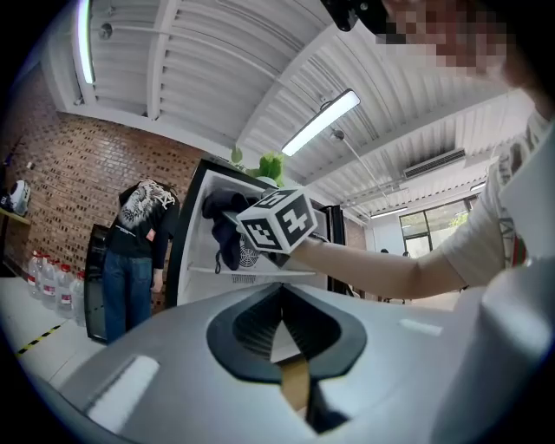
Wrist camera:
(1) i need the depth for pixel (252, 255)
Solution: roughly 0.459 metres
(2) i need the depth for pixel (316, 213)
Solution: roughly 0.423 metres
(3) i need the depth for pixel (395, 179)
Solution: roughly 2.441 metres
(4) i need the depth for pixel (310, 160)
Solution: roughly 2.424 metres
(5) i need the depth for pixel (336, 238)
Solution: roughly 0.391 metres
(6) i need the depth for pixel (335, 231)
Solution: roughly 0.401 metres
